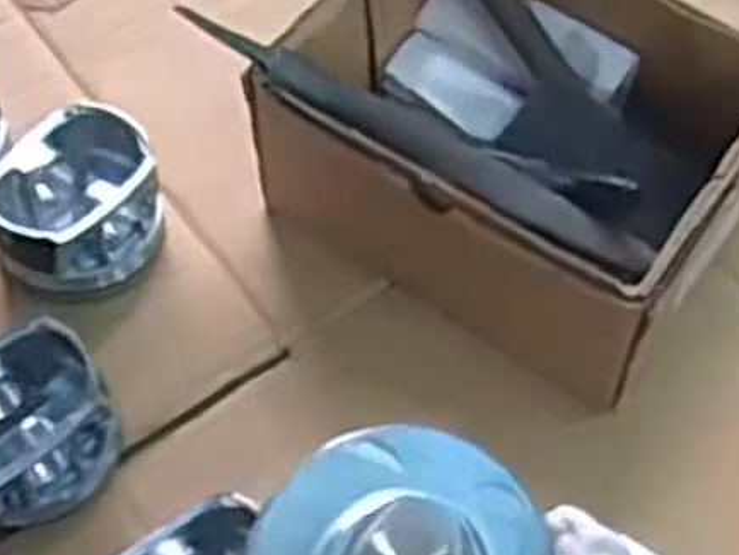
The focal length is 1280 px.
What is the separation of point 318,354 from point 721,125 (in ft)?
0.691

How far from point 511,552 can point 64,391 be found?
0.289 metres

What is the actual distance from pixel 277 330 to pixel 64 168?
0.120 meters

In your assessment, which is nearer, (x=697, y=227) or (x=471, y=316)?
(x=697, y=227)

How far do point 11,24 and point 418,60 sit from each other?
0.697 feet

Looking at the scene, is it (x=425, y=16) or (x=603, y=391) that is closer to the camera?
(x=603, y=391)

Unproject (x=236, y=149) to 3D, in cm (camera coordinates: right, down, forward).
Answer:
(-6.3, -6.1, 62.4)

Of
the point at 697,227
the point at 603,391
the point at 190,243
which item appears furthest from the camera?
the point at 190,243

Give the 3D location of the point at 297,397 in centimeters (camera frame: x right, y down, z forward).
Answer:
(-3.2, 5.3, 57.3)

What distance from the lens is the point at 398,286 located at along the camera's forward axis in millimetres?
597

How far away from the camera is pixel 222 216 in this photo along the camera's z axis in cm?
61.4

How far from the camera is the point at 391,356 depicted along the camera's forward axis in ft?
1.926

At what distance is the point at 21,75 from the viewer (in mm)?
650

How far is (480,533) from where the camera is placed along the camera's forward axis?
1.023ft

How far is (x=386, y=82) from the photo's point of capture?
2.001 feet

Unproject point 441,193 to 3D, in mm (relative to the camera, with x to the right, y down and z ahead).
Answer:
(29, -33, 507)

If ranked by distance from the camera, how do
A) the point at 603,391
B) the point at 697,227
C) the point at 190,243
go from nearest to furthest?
the point at 697,227, the point at 603,391, the point at 190,243

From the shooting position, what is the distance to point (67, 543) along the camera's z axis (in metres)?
0.535

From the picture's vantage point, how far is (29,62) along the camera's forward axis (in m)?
0.655

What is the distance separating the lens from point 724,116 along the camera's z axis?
22.25 inches

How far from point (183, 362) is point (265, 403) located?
0.046 metres

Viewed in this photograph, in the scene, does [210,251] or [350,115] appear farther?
[210,251]
